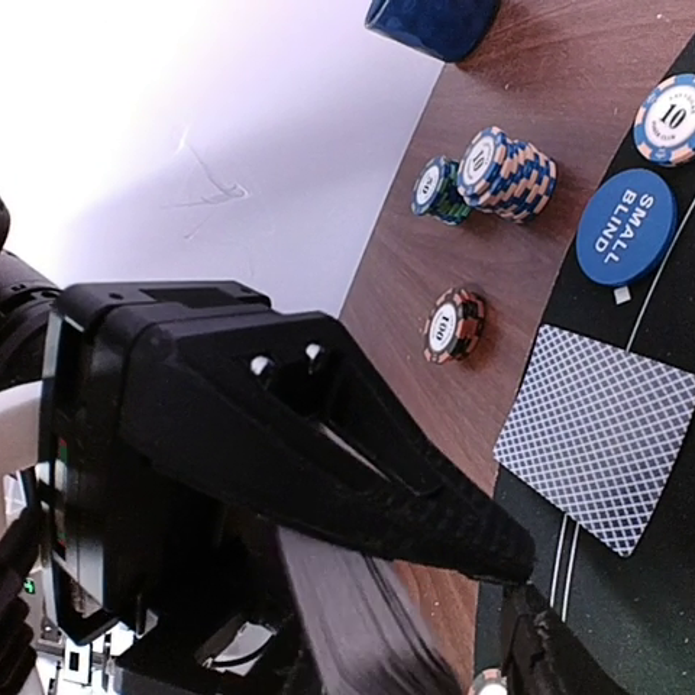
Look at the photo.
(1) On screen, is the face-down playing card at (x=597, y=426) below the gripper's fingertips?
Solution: No.
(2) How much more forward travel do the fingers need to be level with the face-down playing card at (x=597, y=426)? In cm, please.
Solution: Close to 7.8 cm.
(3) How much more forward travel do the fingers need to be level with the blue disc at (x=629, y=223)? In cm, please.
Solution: Close to 11.0 cm.
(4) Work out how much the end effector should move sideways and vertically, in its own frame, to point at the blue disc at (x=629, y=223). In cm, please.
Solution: The gripper should go 7.8 cm to the right and 6.0 cm up.
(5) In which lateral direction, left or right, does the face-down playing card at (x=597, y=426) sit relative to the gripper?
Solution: Confirmed: right.
